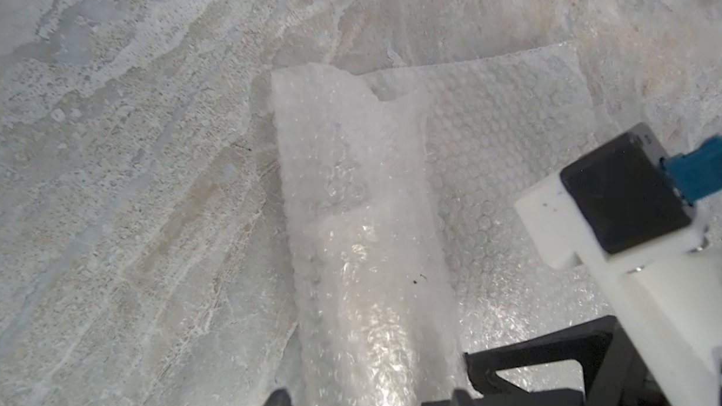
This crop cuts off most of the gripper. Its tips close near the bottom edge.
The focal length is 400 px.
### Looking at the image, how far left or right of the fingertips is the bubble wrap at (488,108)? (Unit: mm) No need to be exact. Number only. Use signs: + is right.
+93

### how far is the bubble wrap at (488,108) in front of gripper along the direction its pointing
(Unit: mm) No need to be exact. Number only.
243

